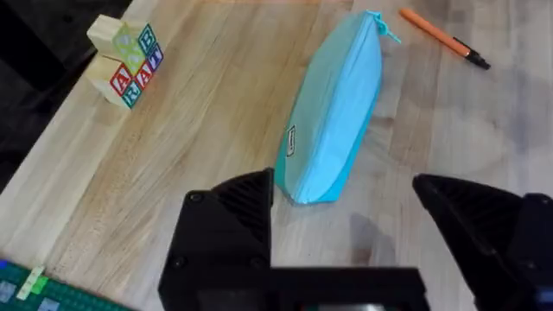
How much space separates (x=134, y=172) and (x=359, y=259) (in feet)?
0.87

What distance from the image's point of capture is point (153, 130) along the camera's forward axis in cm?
38.5

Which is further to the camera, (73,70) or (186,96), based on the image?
(73,70)

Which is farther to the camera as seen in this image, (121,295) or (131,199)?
(131,199)

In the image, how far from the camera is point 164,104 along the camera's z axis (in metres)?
0.40

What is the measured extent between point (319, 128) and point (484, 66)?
0.29 metres

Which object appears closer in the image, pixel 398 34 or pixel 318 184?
pixel 318 184

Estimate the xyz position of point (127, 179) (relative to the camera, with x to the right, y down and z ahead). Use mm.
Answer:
(-167, 23, 359)

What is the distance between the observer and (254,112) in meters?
0.40

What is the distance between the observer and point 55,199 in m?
0.35

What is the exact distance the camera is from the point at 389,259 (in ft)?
1.06

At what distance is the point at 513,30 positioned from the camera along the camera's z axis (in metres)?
0.46

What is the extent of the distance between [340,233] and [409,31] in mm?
316

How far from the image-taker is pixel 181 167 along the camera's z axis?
0.36 metres

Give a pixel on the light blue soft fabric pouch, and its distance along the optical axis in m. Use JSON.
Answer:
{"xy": [333, 112], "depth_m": 0.297}

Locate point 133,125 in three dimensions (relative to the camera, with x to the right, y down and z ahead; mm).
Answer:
(-173, -41, 388)

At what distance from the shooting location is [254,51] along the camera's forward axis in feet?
1.44

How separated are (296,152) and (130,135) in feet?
0.68
